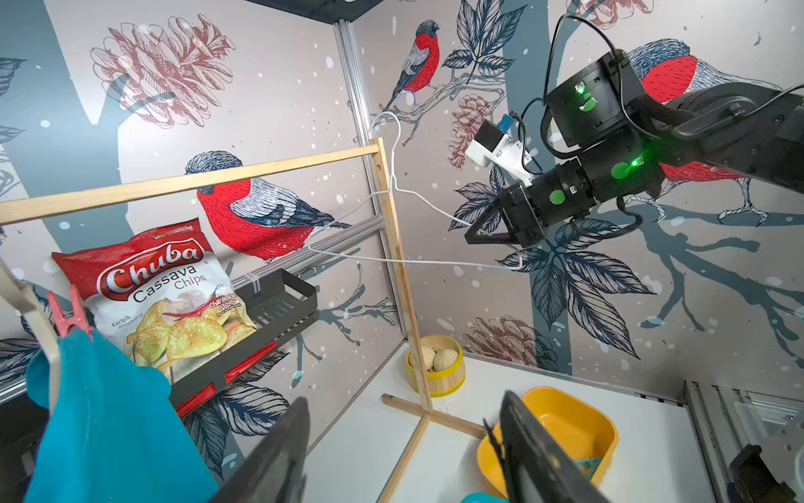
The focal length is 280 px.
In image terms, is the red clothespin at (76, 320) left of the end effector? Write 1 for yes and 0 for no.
1
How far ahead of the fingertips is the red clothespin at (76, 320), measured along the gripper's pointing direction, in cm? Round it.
I'd say 14cm.
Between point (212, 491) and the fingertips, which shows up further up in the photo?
In the photo, the fingertips appear further up.
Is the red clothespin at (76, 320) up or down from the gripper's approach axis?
Shift down.
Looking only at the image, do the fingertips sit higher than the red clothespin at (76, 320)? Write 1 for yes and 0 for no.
0.
